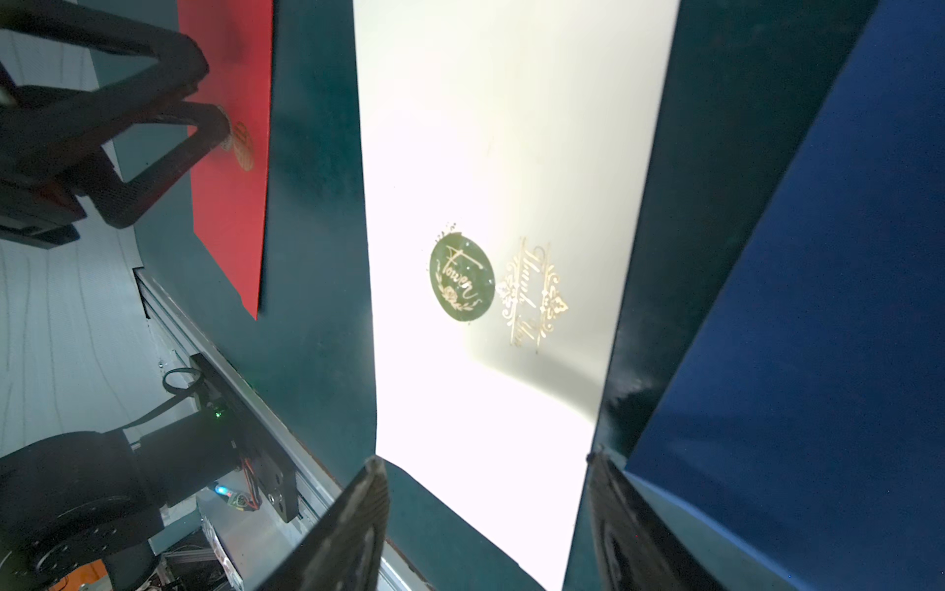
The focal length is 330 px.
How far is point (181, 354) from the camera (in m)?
0.41
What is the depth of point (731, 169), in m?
0.07
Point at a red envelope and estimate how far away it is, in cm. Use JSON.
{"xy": [231, 27], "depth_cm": 17.6}
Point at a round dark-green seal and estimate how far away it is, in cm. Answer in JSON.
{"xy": [460, 267], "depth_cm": 12.1}
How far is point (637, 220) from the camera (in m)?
0.08
